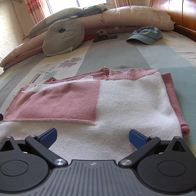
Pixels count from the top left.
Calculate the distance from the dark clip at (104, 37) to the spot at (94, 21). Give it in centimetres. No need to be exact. 18
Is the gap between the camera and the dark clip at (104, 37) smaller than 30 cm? no
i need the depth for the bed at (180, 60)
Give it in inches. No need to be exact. 12
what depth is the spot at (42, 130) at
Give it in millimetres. 192
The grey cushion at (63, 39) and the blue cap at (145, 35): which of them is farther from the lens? grey cushion
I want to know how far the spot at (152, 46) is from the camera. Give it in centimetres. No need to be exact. 44
